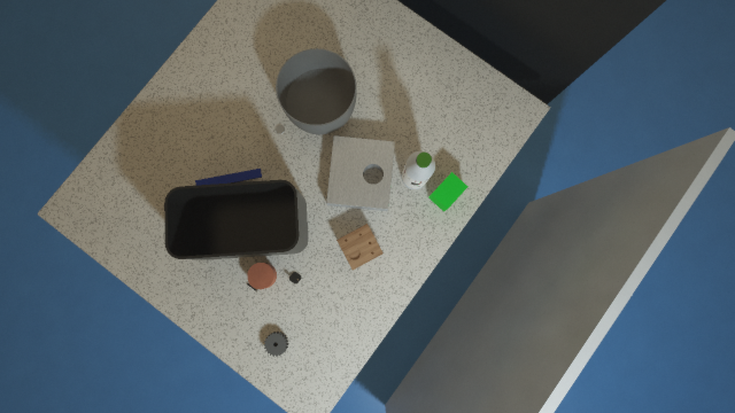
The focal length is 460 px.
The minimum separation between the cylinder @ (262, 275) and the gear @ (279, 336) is 100 mm.
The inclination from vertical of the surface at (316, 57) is 2°.
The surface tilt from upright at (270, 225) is 90°.
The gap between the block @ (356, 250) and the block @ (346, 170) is 37 mm.
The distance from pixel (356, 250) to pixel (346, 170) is 185 mm.
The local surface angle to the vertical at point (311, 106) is 90°.
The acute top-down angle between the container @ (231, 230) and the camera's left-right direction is 4°.
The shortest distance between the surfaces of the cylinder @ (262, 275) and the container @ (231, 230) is 15 mm.
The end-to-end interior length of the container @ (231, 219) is 258 mm.
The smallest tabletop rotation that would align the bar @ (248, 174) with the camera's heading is 76°.
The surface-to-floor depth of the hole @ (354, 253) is 4 mm.
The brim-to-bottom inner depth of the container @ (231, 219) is 149 mm.
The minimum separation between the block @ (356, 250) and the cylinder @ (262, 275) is 158 mm.
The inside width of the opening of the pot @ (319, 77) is 175 mm.
